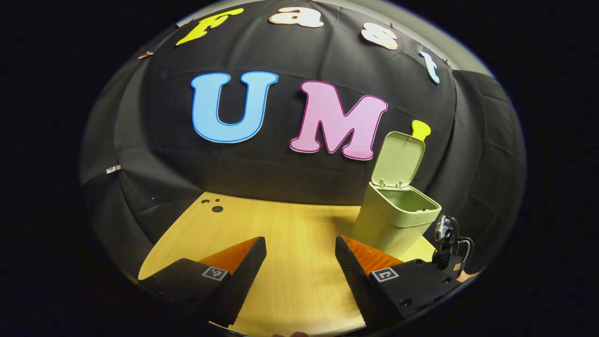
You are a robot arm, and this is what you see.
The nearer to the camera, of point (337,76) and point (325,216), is point (337,76).
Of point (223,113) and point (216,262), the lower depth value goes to point (216,262).
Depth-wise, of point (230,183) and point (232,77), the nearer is point (232,77).
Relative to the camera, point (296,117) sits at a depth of 464 millimetres.
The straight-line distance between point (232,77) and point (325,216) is 721 millimetres.
